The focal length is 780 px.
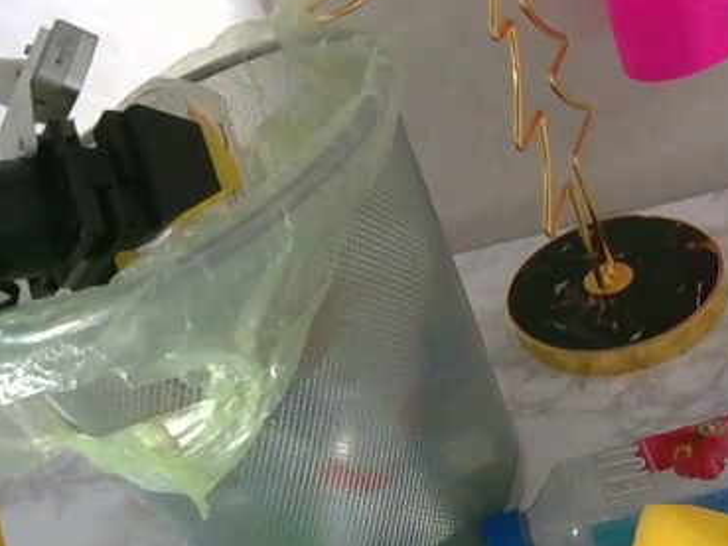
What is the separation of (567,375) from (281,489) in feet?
0.859

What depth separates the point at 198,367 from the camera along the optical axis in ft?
0.974

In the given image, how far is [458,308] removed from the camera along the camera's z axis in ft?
1.391

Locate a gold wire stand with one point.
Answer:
[551, 81]

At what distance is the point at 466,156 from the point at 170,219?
0.404 metres

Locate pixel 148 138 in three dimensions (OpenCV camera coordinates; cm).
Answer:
(-9.4, -5.8, 33.1)

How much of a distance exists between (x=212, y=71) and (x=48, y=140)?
0.189 meters

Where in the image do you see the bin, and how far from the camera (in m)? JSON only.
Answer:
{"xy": [354, 357], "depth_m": 0.352}

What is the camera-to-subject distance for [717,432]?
41.4cm

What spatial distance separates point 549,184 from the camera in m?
0.483

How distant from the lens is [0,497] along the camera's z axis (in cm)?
72.1

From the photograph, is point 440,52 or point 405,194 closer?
point 405,194

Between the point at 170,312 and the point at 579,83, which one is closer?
the point at 170,312

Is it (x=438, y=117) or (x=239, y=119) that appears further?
(x=438, y=117)

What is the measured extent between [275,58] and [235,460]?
0.821 feet

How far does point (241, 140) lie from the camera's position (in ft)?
1.706

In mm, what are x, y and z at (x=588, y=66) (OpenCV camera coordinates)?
(178, -165, 621)

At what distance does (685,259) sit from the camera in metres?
0.566

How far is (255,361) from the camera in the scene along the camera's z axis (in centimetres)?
30.9
